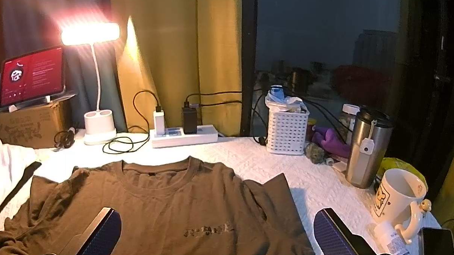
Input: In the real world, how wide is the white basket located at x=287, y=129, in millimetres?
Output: 98
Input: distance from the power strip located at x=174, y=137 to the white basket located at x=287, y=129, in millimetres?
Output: 297
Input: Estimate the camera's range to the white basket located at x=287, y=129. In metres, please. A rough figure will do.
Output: 0.56
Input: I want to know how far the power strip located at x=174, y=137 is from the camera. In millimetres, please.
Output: 622
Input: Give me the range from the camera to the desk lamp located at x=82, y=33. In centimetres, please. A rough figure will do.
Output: 47
